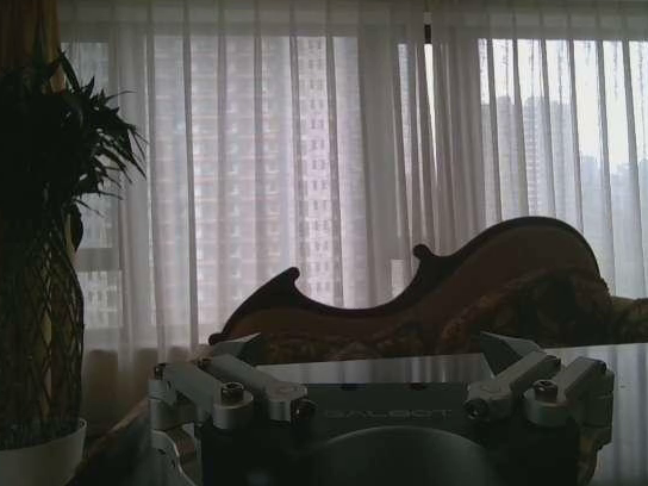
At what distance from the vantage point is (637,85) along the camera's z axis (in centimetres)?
264.5

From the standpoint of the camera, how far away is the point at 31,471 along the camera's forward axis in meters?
1.63

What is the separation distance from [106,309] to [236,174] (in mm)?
968

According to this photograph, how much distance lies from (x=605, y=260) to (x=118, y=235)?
2.69m

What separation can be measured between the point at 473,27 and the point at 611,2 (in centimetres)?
86.7

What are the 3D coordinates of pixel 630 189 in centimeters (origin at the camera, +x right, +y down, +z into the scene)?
(179.4, -31.1, 263.2)

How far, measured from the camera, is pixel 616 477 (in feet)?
1.12

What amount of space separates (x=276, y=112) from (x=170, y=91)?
0.56 metres

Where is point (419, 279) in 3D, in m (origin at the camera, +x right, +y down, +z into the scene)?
(0.403, 0.152, 1.964)

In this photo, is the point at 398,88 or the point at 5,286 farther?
the point at 398,88

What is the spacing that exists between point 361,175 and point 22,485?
75.88 inches

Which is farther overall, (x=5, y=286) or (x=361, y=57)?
(x=361, y=57)

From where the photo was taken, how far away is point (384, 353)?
67.25 inches

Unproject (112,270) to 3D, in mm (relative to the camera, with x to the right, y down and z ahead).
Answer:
(-1097, 144, 2483)

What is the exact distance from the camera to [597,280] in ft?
5.72

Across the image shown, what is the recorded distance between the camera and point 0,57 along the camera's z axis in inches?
90.16

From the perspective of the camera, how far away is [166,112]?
249.0 centimetres

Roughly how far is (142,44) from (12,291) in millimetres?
1452

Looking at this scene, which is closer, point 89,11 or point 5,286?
point 5,286

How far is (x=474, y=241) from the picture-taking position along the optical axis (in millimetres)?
2004

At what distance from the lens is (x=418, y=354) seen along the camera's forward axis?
171.9cm
